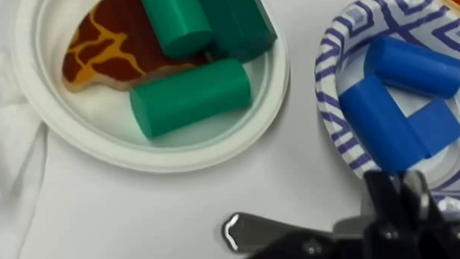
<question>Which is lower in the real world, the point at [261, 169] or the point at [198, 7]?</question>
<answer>the point at [261, 169]</answer>
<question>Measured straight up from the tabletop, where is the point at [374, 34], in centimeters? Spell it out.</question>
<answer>two centimetres</answer>
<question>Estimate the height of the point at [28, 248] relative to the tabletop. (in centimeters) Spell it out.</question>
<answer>zero centimetres</answer>
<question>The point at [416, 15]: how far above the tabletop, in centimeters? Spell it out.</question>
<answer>three centimetres</answer>
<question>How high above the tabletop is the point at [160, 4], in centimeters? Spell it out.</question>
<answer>four centimetres</answer>
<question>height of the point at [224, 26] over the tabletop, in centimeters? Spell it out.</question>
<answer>four centimetres</answer>
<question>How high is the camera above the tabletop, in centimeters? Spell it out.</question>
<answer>twenty-nine centimetres</answer>
